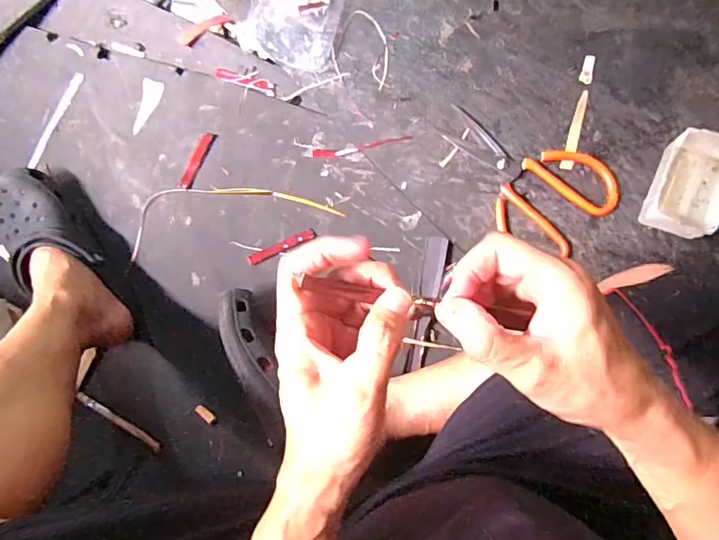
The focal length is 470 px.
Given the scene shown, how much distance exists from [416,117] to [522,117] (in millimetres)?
126

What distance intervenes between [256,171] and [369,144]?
151 millimetres

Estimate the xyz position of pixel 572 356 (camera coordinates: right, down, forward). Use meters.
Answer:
(0.110, 0.044, 0.241)

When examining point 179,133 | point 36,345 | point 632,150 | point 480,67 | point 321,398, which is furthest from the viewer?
point 179,133

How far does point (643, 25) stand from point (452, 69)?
8.66 inches

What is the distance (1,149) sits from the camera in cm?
68.1

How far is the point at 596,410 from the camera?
0.799ft

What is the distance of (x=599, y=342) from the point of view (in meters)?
0.24

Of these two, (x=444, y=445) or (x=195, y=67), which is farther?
(x=195, y=67)

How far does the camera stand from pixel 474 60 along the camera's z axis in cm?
58.3

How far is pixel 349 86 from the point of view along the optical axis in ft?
1.99

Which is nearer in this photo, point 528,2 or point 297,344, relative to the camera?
point 297,344

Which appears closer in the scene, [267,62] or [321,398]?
[321,398]

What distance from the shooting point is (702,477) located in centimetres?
25.9

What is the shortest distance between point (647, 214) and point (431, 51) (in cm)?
32.1

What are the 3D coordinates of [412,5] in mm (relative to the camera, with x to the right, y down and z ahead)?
(67, -336, 595)

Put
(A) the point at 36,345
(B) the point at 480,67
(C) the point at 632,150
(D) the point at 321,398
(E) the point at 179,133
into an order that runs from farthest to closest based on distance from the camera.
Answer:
(E) the point at 179,133 → (B) the point at 480,67 → (C) the point at 632,150 → (A) the point at 36,345 → (D) the point at 321,398

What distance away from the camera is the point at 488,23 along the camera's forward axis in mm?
580

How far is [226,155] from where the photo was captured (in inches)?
24.36

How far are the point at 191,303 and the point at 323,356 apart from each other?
0.43 meters

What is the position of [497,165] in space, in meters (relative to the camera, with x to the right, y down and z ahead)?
(0.167, -0.125, 0.561)

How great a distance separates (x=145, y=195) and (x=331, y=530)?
1.696ft

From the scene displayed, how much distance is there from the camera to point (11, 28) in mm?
717
